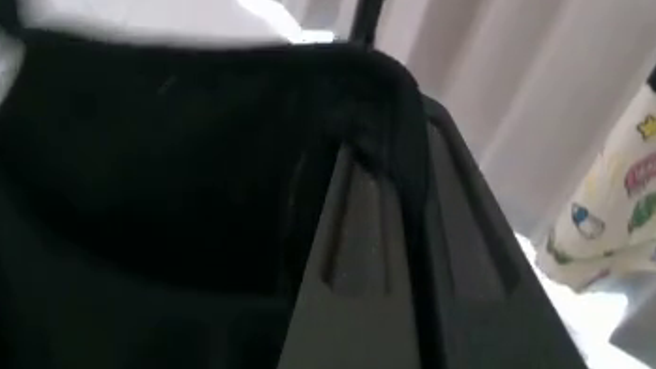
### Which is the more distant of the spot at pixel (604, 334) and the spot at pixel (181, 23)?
The spot at pixel (181, 23)

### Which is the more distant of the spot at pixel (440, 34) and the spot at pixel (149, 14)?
The spot at pixel (149, 14)

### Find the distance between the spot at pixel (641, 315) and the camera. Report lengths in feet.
Approximately 4.1 ft

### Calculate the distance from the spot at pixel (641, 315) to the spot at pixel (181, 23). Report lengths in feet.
Approximately 4.3 ft

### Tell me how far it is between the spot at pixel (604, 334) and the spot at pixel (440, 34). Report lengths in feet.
Approximately 2.4 ft

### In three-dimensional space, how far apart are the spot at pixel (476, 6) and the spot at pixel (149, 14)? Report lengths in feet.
Approximately 3.0 ft

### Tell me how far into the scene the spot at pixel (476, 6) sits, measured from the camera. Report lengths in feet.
Approximately 4.2 ft

